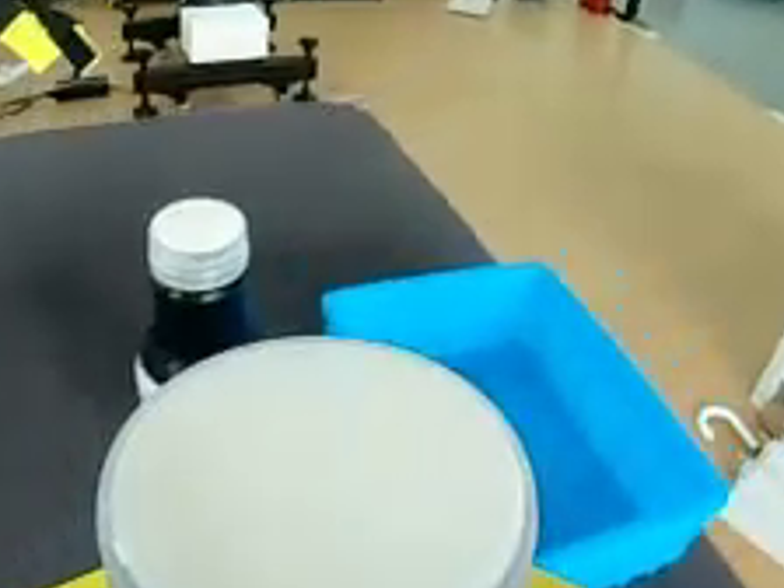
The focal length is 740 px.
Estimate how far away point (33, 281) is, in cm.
56.6
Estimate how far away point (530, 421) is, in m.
0.487
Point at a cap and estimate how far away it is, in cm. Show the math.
Location: (201, 243)
Endpoints: (148, 246), (246, 246)
Apparent size = 246 - 148 = 98 px
Physical size ~ 3.9 cm
Distance = focal length * physical size / apparent size = 740 * 3.9 / 98 = 29.4 cm
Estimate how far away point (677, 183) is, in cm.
251.3
